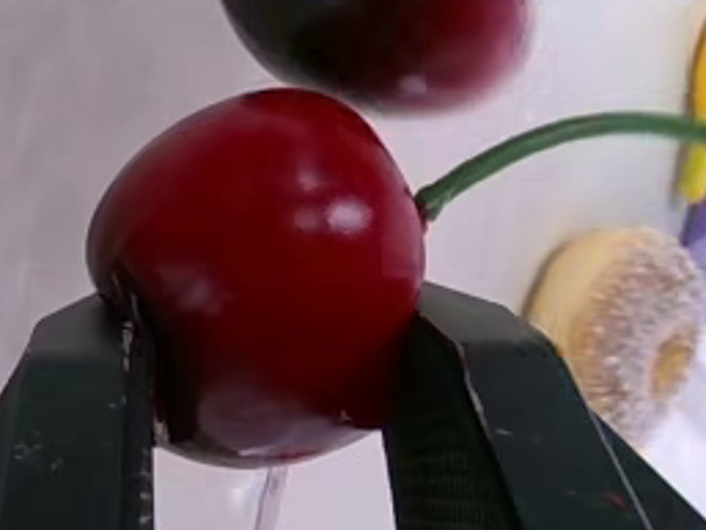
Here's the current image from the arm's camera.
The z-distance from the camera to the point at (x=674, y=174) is 46 cm.
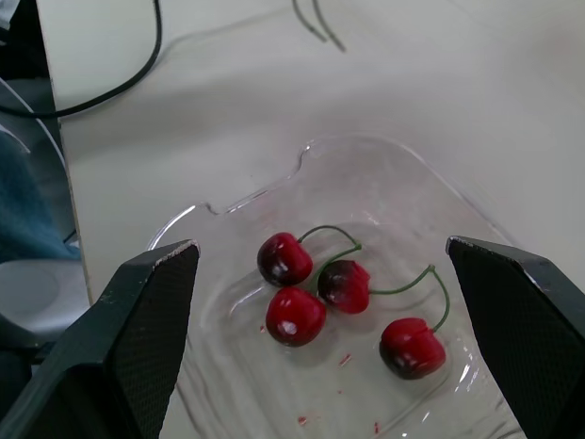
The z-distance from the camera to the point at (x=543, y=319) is 7 cm.
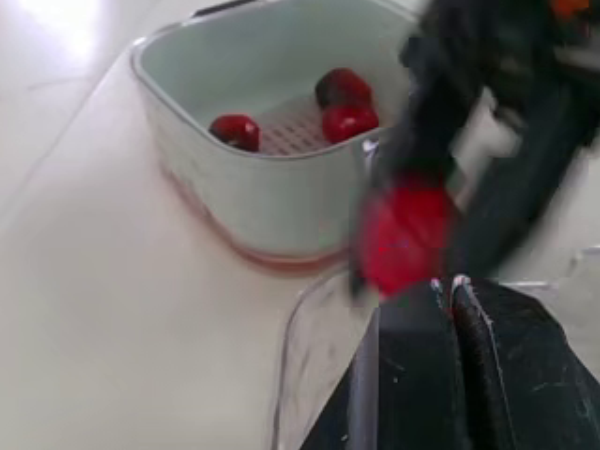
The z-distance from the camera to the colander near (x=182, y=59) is 41 cm.
